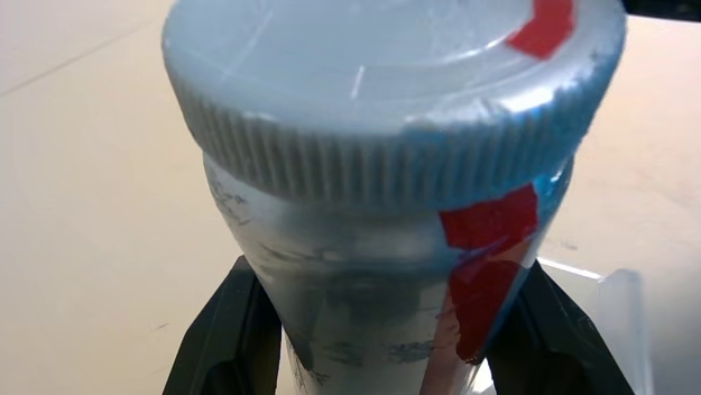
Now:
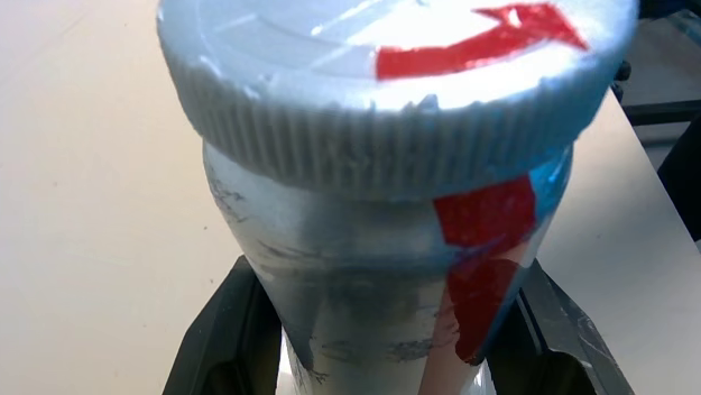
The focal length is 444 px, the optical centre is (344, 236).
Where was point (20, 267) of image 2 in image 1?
[140, 194]
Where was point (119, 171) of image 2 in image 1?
hidden
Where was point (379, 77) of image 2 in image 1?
moved
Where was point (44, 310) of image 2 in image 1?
[154, 237]
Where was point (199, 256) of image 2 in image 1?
hidden
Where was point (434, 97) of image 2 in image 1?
moved
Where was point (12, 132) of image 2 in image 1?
[154, 76]
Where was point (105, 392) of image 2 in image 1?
hidden
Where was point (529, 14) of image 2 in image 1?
moved
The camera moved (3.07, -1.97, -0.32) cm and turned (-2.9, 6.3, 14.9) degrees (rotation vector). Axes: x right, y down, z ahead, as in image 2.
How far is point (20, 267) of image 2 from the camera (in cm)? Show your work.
Match in image 1: (140, 194)
Lens distortion: small
Corrected for the turn = (140, 194) rotated by (2.9, -6.3, -14.9) degrees = (70, 232)
Disparity in x = 70 - 20 = 50 px
Pixels from centre = 70 - 344 = -274 px
Depth = (focal length * move right - pixels from centre * move ahead) / disparity = (444 * 3.07 - (-274) * (-0.32)) / 50 = (1363.08 - 87.68) / 50 = 1275.4 / 50 = 25.5 cm
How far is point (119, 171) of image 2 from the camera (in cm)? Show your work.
Match in image 1: hidden, so can't triangulate
Depth by eye ~ 30.4 cm
